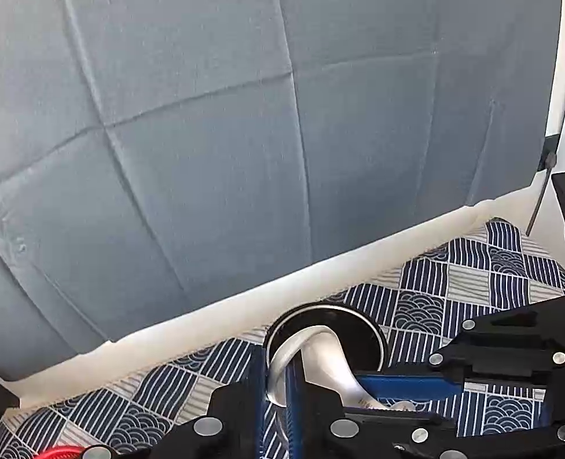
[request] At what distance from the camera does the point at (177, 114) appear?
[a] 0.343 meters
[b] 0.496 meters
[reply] a
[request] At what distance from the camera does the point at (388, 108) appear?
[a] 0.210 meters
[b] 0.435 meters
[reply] b
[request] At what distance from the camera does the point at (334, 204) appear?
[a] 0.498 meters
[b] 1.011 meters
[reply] a
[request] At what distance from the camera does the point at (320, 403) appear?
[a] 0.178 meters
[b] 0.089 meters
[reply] b
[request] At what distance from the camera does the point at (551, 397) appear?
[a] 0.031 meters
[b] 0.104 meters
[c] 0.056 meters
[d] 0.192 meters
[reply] b
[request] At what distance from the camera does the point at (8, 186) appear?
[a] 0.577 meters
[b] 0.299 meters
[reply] b
